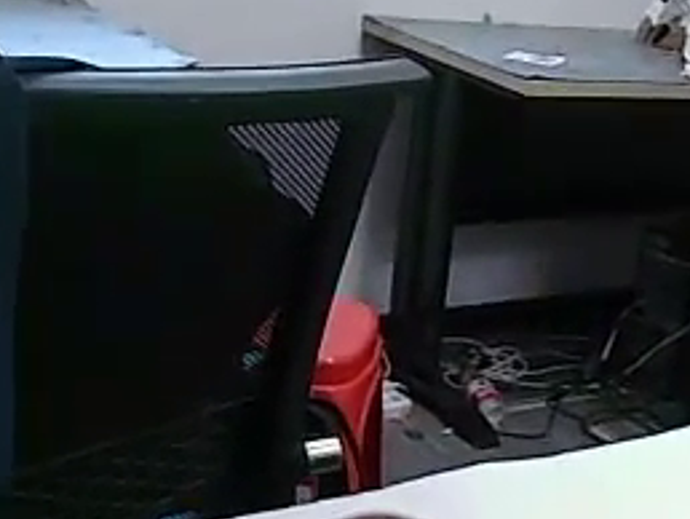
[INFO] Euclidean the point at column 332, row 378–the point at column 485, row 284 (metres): 1.5
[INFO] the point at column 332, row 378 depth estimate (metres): 1.6
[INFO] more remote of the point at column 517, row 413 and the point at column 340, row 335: point at column 517, row 413
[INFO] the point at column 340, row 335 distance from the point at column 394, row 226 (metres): 1.2
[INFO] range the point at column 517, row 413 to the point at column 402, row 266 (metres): 0.4
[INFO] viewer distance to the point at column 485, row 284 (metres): 3.0
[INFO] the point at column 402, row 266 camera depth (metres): 2.8
